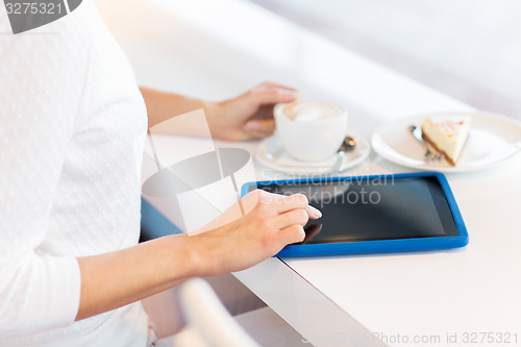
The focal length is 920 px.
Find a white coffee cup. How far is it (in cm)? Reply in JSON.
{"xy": [311, 128], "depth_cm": 116.2}
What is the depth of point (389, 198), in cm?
108.6
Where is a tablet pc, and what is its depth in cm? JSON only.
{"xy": [375, 214], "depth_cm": 105.5}
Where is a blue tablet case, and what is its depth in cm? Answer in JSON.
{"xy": [378, 243], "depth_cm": 100.1}
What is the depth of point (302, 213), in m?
1.01
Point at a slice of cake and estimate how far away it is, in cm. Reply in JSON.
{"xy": [447, 134], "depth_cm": 116.9}
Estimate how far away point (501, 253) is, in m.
1.00
